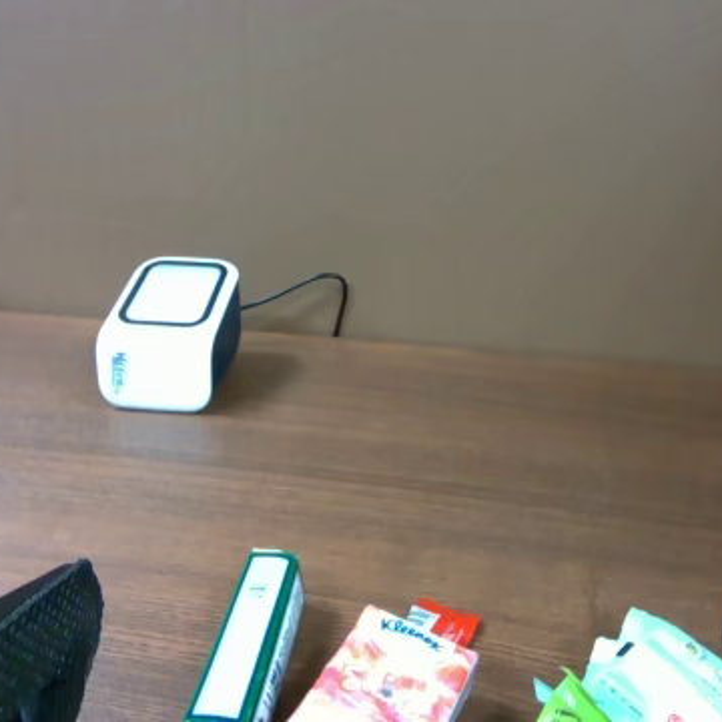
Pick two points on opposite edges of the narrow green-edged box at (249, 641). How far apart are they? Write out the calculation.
True size ≈ 3.1 cm
Endpoints: (221, 630), (288, 657)
Apparent size = √((288 − 221)² + (657 − 630)²) = 72 px
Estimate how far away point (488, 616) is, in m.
0.333
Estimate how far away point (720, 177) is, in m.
0.547
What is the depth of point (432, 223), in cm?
59.2
